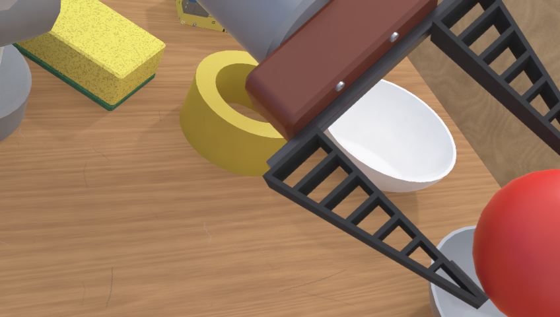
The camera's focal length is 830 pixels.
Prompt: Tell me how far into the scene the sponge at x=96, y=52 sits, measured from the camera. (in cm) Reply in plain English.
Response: 69.5 cm from the camera.

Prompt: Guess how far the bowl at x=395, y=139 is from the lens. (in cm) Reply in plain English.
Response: That's 82.2 cm.

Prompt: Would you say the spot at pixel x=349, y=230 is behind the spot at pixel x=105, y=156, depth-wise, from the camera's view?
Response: no

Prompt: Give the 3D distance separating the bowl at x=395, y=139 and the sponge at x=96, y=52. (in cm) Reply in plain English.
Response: Roughly 30.3 cm.

